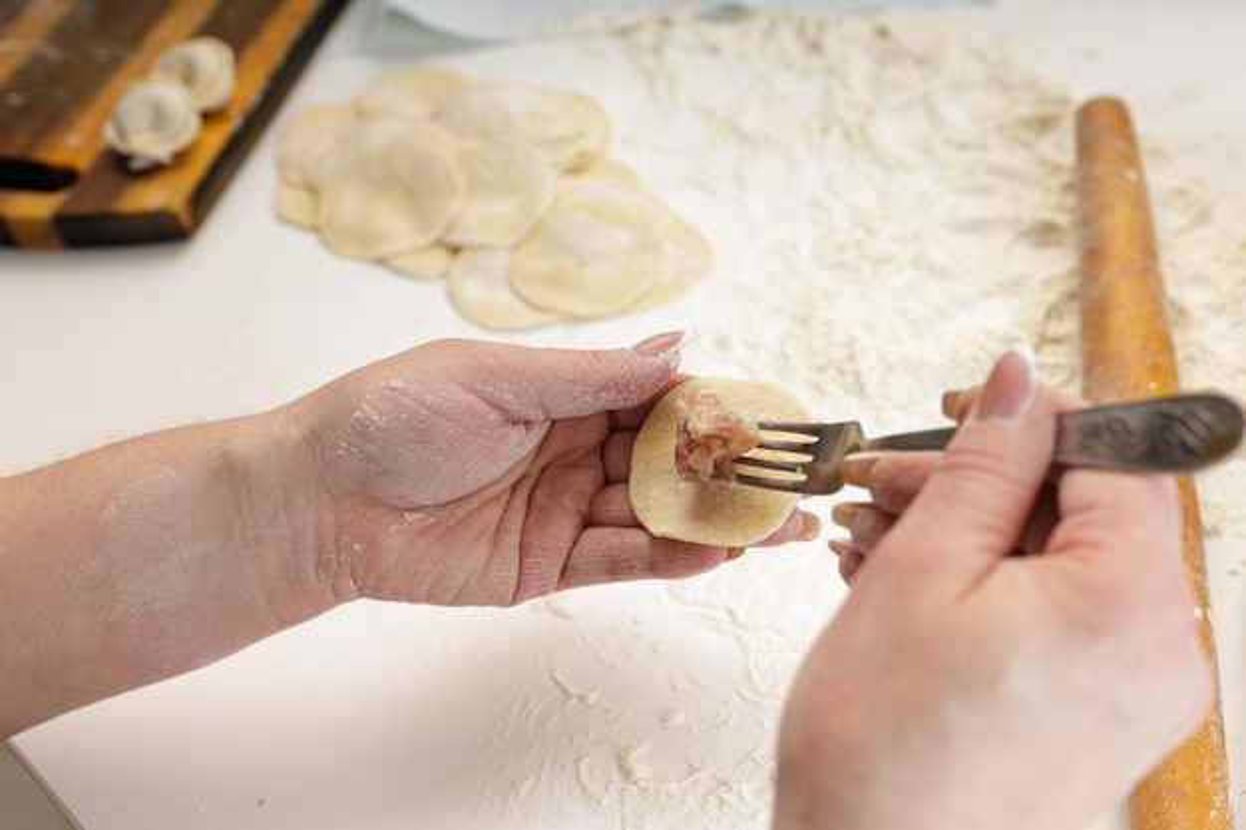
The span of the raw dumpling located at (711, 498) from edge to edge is 2.3 in.
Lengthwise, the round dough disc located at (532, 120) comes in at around 3.0 in.
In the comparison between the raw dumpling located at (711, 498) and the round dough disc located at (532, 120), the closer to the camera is the raw dumpling.
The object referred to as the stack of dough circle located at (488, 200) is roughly 7.6 in long.
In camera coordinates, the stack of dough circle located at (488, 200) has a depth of 30.7 in.
